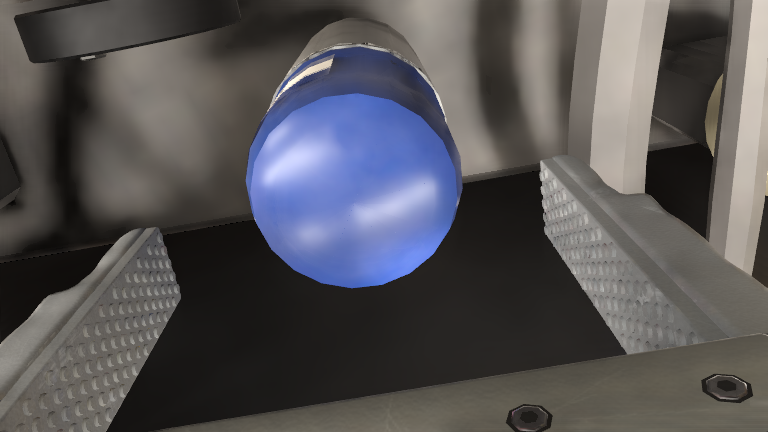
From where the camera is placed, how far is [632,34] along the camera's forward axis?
27.6cm

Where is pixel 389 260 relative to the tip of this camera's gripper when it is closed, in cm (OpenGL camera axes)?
(1.0, -1.1, -2.5)

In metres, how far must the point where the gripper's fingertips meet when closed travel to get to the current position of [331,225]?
0.021

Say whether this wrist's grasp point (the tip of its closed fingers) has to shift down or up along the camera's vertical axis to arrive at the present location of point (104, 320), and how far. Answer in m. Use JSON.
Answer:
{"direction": "down", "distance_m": 0.019}

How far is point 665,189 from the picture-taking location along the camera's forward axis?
53.4cm

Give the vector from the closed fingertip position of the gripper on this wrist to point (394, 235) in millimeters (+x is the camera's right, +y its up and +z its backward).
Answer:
(12, -2, -22)

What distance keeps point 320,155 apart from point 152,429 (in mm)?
238

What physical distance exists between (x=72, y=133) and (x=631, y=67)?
0.427 meters

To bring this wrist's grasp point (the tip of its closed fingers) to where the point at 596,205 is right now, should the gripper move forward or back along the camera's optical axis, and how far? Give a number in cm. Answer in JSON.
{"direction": "back", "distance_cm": 4.3}

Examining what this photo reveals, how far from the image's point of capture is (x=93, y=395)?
133 millimetres

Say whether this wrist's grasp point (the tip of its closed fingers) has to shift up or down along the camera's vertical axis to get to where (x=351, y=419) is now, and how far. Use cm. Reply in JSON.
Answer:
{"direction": "down", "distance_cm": 1.9}

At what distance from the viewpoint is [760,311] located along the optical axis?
0.094 m

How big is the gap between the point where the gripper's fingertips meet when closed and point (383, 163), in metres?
0.026

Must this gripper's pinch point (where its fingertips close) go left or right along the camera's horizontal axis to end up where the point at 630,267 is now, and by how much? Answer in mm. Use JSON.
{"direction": "right", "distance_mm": 54}

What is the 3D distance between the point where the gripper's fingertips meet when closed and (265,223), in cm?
3.8

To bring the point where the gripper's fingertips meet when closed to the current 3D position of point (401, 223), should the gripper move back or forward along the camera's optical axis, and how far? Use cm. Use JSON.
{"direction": "forward", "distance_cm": 2.0}

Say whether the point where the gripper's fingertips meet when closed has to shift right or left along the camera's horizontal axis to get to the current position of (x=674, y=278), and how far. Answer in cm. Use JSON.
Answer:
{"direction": "right", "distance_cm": 5.8}

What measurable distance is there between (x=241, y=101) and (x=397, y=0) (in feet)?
0.477

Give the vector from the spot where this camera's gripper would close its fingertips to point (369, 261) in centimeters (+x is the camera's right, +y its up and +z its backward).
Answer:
(0.4, -1.1, -2.5)

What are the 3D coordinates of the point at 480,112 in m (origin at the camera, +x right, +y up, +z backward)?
(0.078, 0.084, -0.512)
